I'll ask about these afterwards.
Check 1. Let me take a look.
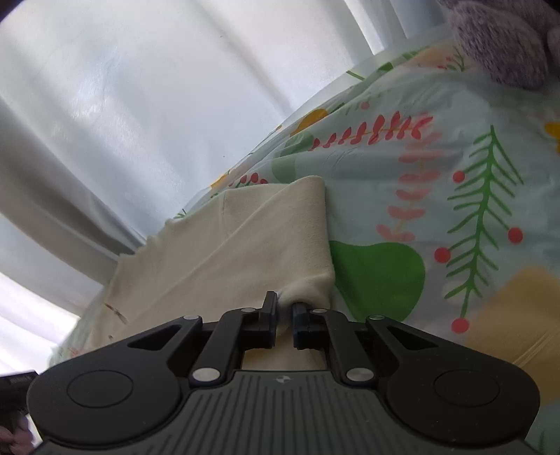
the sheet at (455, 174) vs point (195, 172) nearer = sheet at (455, 174)
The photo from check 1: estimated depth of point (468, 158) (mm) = 142
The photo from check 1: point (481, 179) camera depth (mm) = 130
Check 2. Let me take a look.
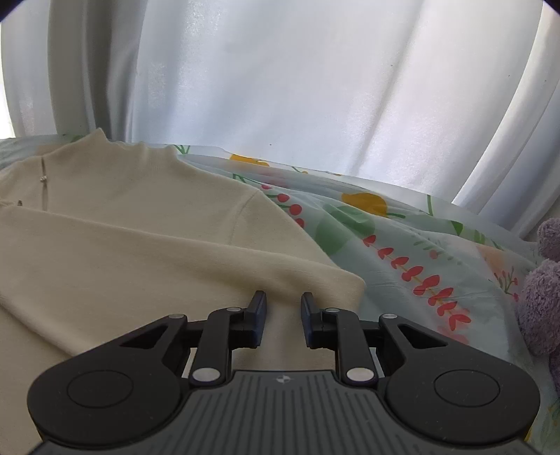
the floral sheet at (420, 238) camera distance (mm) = 240
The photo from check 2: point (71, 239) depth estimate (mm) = 161
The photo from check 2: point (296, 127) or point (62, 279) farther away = point (296, 127)
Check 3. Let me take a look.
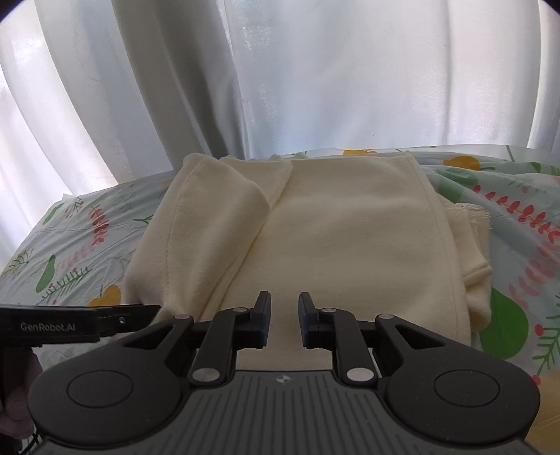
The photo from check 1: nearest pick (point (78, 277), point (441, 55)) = point (441, 55)
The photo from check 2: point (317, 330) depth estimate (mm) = 90
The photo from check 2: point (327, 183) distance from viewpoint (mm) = 333
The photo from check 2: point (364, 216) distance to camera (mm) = 254
